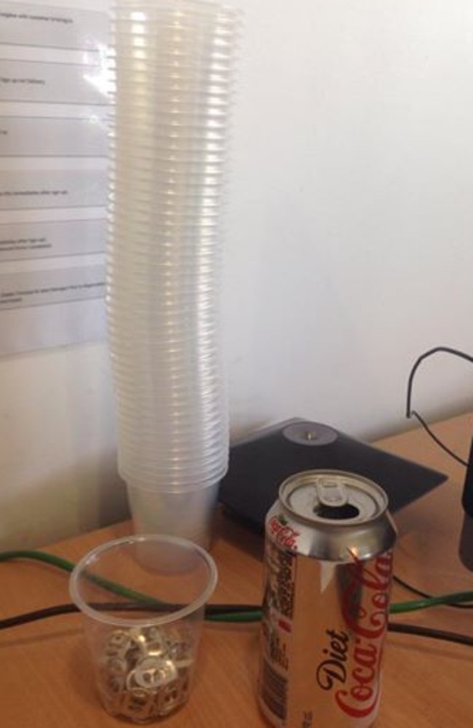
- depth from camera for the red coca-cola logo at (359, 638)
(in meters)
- Roughly 0.515 m from the viewpoint.
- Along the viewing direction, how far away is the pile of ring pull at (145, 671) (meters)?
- Around 0.573 m.
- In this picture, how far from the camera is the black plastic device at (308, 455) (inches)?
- Depth: 29.3 in.
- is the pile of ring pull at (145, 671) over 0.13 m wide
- no
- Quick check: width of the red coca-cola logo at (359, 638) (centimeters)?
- Just about 2.7 cm.
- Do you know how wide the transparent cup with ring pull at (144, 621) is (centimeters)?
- It measures about 6.4 cm.
